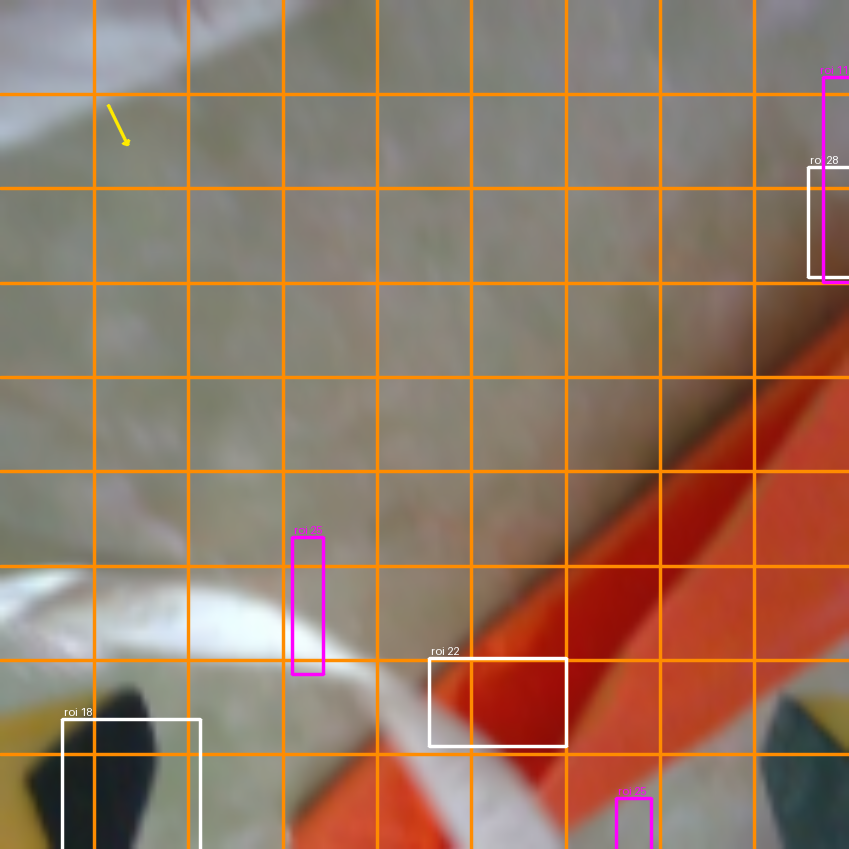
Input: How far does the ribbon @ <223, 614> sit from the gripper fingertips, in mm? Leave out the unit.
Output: 166
